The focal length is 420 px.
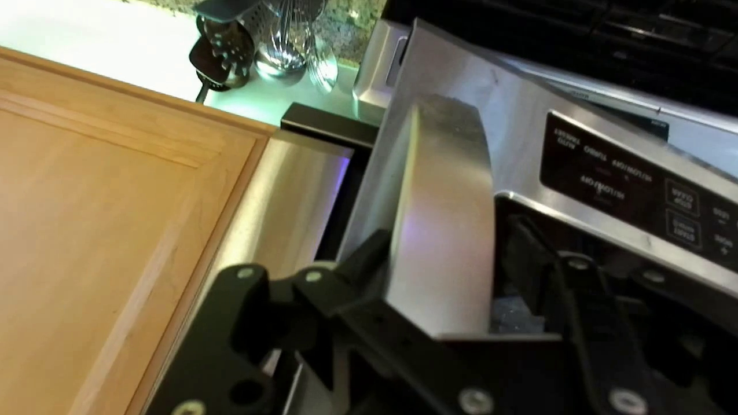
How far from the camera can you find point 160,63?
0.903m

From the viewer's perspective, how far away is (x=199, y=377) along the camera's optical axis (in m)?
0.082

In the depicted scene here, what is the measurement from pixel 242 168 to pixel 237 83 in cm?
42.6

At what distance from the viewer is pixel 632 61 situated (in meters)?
0.805

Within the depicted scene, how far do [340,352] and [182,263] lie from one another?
351 mm

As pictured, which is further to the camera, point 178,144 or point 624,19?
point 624,19

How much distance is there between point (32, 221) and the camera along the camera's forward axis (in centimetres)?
41.5

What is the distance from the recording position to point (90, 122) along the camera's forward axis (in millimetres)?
453

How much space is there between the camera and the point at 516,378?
8.4 cm

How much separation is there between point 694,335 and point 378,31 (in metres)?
0.756

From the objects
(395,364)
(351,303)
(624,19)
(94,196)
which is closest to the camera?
(395,364)

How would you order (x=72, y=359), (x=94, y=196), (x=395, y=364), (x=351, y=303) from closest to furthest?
(x=395, y=364)
(x=351, y=303)
(x=72, y=359)
(x=94, y=196)

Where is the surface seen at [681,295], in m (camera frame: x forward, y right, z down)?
(0.117, 0.087, 0.024)

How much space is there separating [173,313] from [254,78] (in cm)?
56.7

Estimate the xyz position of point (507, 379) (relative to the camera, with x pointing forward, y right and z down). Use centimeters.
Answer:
(8.4, 2.8, 3.4)

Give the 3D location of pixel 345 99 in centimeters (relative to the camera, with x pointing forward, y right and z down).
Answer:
(86.0, -4.8, -21.8)

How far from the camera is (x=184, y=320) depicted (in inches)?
15.10

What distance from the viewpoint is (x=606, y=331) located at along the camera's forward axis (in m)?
0.089

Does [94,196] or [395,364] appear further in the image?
[94,196]

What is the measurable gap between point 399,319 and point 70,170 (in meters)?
0.470

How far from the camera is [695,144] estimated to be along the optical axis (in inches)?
28.77

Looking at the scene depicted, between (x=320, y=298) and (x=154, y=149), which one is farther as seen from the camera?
(x=154, y=149)

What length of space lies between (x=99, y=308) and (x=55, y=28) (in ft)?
2.777
